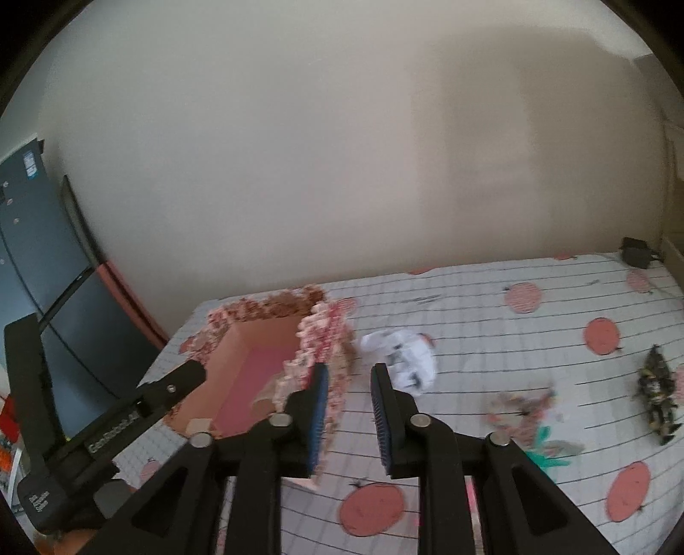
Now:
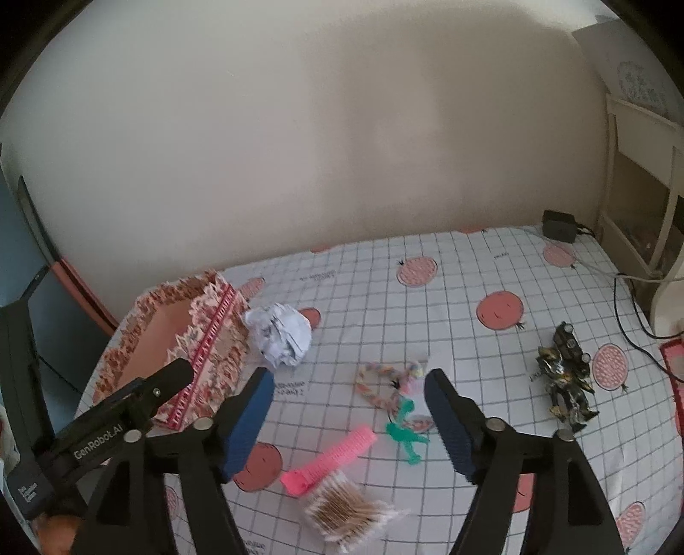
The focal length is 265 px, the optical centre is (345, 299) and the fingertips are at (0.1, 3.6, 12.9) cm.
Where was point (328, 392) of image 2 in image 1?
[456, 424]
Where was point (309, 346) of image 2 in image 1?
[434, 375]
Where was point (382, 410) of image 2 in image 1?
[518, 439]
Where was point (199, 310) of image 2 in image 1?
[309, 332]
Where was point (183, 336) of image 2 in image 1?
[293, 362]
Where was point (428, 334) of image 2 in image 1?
[546, 361]
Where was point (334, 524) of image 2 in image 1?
out of view
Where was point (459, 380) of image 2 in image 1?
[578, 404]
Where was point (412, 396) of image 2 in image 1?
[549, 423]
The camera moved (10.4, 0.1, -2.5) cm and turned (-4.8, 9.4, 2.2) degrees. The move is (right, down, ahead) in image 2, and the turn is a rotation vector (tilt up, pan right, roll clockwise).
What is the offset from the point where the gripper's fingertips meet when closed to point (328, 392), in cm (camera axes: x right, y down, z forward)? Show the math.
In image 1: (456, 424)
Lens distortion: too large to triangulate
Depth by eye ≈ 30.3 cm
Right of the camera ≈ -2.1 cm
Down from the camera ≈ 11.1 cm
From the fingertips = (right, down, depth) − fingertips = (-2.1, 11.1, 30.3) − (0.1, 3.6, 12.9) = (-2.2, 7.5, 17.4) cm
Between the fingers? no
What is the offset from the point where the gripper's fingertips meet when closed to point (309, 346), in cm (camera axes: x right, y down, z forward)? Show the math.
In image 1: (434, 375)
Lens distortion: too large to triangulate
Depth by eye ≈ 36.2 cm
Right of the camera ≈ -5.1 cm
Down from the camera ≈ 6.5 cm
From the fingertips = (right, down, depth) − fingertips = (-5.1, 6.5, 36.2) − (0.1, 3.6, 12.9) = (-5.2, 2.9, 23.3) cm
Between the fingers? no
